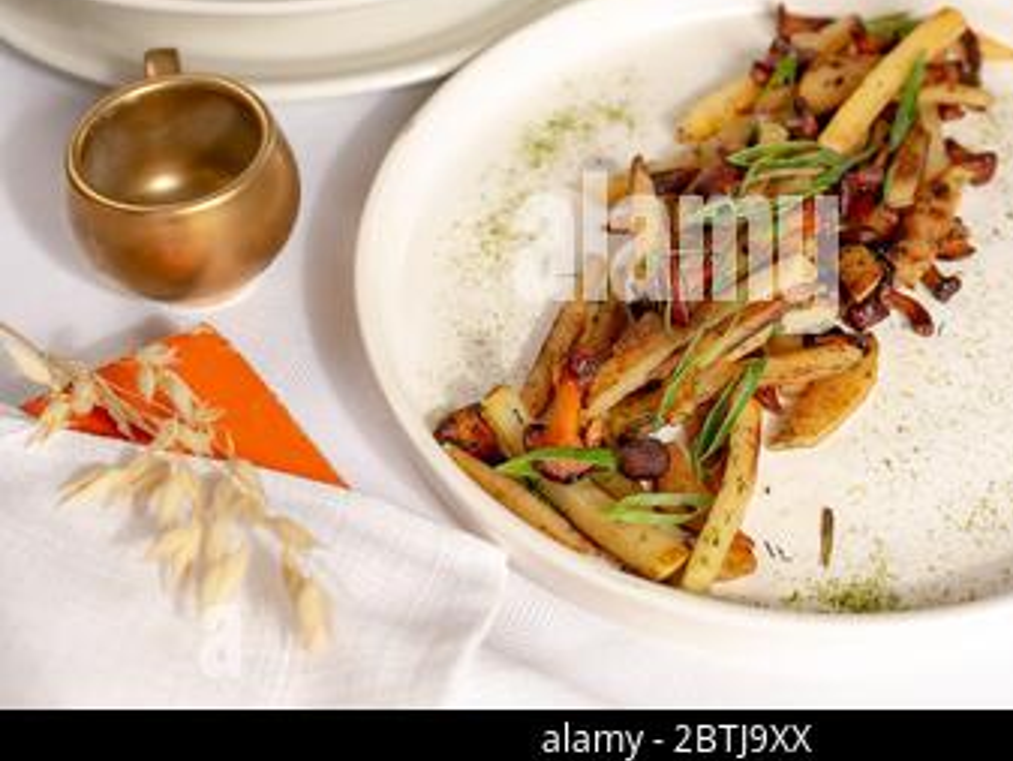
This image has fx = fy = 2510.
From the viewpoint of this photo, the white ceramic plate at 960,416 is 70.0 cm away.
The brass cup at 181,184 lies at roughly 73.4 cm from the camera.
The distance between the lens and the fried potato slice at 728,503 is 66.0 cm.
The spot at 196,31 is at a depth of 79.2 cm.
